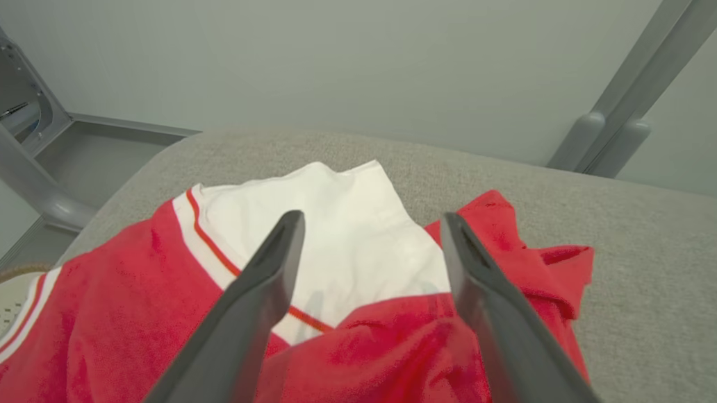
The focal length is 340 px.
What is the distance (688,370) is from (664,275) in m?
0.053

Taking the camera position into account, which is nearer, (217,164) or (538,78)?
(217,164)

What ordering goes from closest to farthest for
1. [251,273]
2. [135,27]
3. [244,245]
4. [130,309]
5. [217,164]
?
[251,273]
[130,309]
[244,245]
[217,164]
[135,27]

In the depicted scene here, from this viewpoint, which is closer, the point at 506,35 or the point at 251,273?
the point at 251,273

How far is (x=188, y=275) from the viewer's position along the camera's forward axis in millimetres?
157

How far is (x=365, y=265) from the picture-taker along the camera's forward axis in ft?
0.491

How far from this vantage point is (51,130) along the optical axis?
0.642 metres

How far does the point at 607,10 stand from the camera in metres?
0.375

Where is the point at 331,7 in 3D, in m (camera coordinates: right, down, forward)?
(-0.035, -0.250, 0.436)

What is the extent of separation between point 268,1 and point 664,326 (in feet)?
1.671

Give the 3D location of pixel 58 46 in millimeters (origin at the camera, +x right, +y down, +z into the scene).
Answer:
(-517, -269, 563)

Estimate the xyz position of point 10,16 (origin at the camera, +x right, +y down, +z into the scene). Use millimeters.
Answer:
(-583, -310, 535)

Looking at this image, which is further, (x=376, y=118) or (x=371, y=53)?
(x=376, y=118)

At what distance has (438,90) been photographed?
1.624 ft

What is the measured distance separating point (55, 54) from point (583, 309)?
32.60 inches

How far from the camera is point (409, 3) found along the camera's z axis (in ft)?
1.358

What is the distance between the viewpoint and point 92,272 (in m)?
0.162

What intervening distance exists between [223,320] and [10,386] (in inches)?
4.82

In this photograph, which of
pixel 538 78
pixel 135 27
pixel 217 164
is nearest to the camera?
pixel 217 164

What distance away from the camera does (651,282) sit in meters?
0.176

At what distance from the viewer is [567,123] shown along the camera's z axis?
1.616ft

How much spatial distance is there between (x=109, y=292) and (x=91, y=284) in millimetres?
16

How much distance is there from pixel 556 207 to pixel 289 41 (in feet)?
1.381
